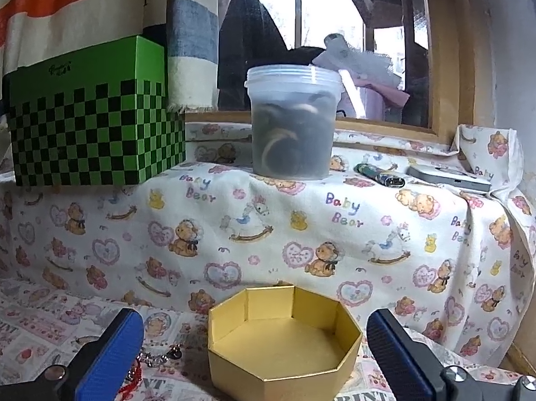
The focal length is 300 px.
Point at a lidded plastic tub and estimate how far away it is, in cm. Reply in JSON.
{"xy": [292, 123], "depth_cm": 24.7}
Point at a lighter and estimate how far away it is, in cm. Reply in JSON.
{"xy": [381, 175], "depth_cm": 26.9}
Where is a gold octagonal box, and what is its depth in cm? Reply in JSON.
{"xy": [284, 361], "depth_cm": 23.2}
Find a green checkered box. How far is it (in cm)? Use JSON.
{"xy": [92, 120], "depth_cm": 22.0}
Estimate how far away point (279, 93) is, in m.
0.239
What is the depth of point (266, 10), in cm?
44.6
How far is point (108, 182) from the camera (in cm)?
24.1
